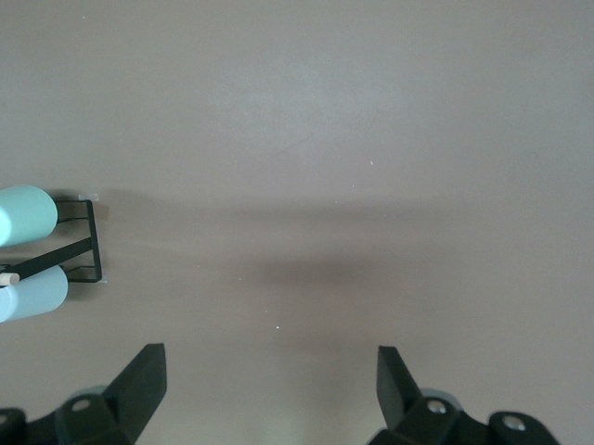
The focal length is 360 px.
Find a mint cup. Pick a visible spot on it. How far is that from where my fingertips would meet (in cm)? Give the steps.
Where the fingertips would meet: pixel (275, 354), depth ≈ 16.4 cm
Mint cup: pixel (25, 215), depth ≈ 41.8 cm
Forward = object depth - fingertip depth = 41.8 - 16.4 = 25.4 cm
Right of the fingertips ≈ -31.1 cm
Down from the fingertips ≈ -7.0 cm
Total distance = √(forward² + right² + down²) = √(25.4² + (-31.1)² + (-7.0)²) = 40.8 cm
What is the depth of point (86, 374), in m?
0.62
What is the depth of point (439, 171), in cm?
52.0
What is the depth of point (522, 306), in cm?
56.0
